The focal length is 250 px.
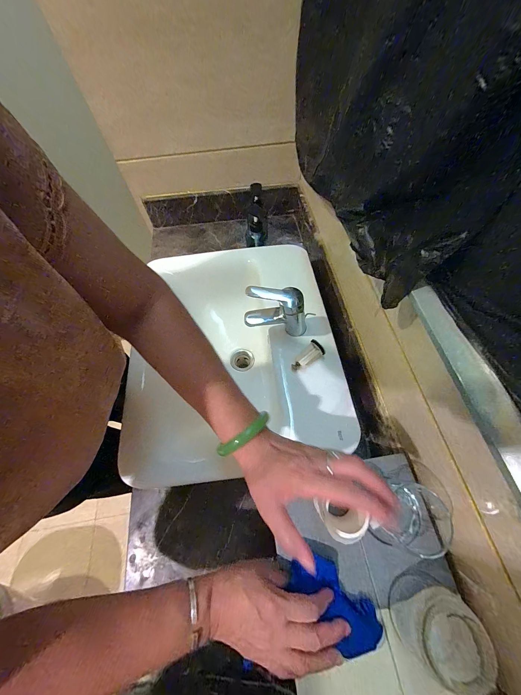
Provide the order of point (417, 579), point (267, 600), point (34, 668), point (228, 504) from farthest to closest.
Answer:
point (228, 504)
point (417, 579)
point (267, 600)
point (34, 668)

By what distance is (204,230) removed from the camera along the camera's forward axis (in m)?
0.855

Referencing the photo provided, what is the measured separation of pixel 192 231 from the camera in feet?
2.786

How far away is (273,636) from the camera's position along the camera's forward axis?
0.880ft

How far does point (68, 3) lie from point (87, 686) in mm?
1022

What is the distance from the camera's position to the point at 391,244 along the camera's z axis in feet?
0.973

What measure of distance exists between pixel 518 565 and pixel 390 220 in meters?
0.383

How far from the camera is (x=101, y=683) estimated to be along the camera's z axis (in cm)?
22.2

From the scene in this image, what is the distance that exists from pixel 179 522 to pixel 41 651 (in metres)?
0.263

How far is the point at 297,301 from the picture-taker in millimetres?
456

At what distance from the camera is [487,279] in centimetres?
21.8

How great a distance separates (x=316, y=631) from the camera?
0.272 meters

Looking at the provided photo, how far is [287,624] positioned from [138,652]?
0.498 feet

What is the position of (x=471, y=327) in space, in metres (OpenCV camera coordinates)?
(0.201, -0.019, 0.233)

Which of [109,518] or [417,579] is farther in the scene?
[109,518]

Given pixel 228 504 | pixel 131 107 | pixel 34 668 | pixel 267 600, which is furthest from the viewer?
pixel 131 107

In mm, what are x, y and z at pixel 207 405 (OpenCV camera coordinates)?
(-63, 68, 291)

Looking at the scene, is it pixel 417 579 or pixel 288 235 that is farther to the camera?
pixel 288 235

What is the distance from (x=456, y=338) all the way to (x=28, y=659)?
18.99 inches

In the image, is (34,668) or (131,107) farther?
(131,107)

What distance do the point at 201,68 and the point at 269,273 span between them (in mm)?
496

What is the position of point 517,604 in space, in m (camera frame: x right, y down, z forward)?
(0.263, 0.263, 0.251)

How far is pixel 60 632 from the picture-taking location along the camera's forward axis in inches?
9.04
